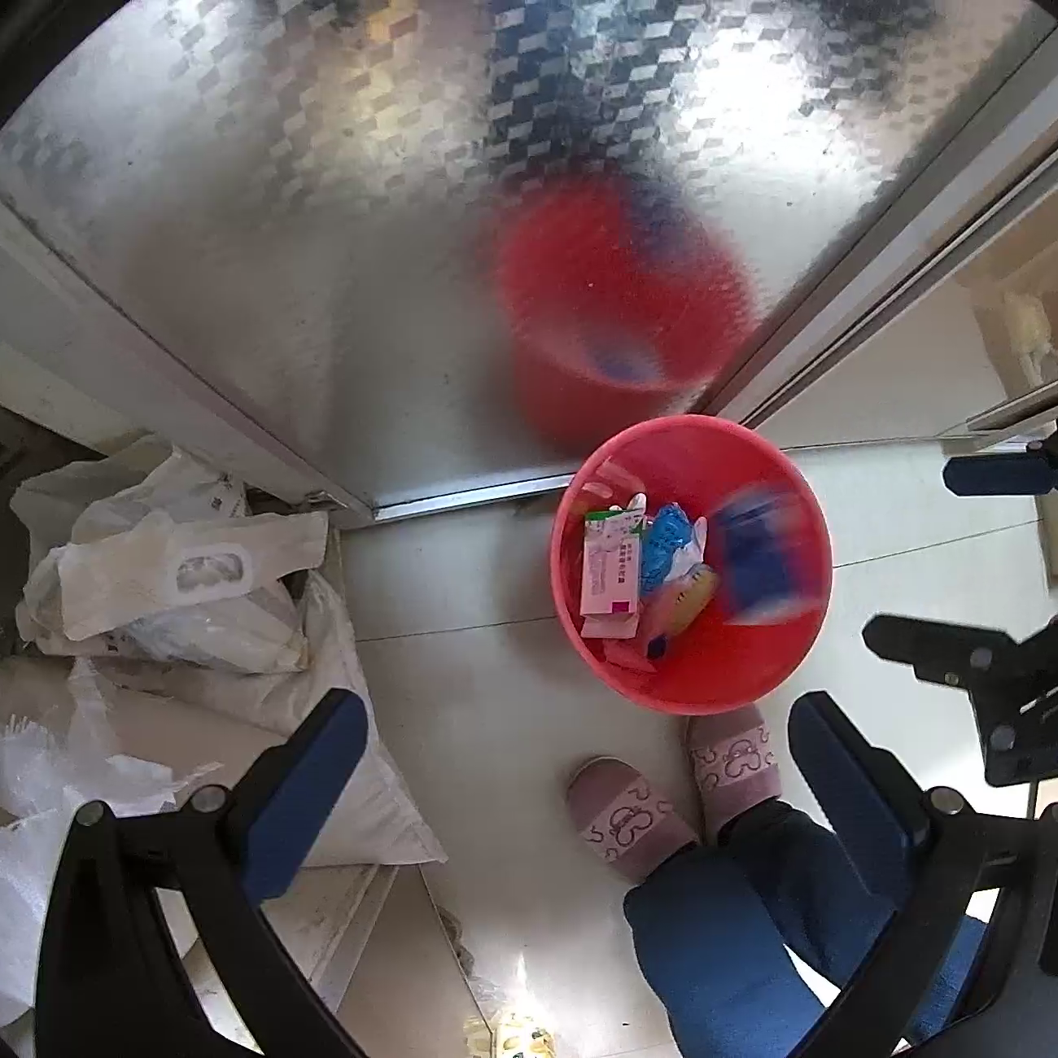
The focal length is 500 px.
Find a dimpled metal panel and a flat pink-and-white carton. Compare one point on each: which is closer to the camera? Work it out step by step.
Dimpled metal panel: pixel (321, 242), depth ≈ 13.8 cm
Flat pink-and-white carton: pixel (610, 570), depth ≈ 47.7 cm
Compare the depths: 13.8 < 47.7
Closer: dimpled metal panel
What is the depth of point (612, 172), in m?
0.136
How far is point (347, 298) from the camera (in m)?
0.175
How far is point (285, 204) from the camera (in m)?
0.112
